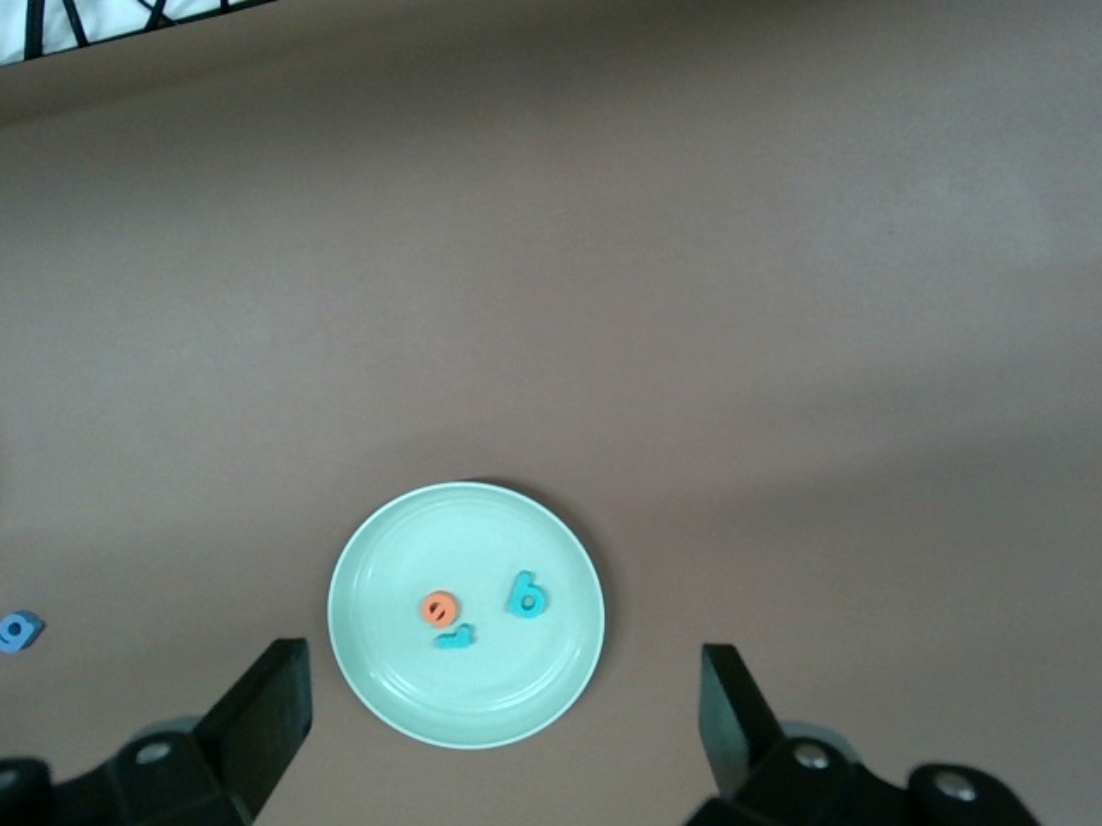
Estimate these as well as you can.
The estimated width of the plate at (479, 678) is 19.8cm.
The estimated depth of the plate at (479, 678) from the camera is 50.3cm.
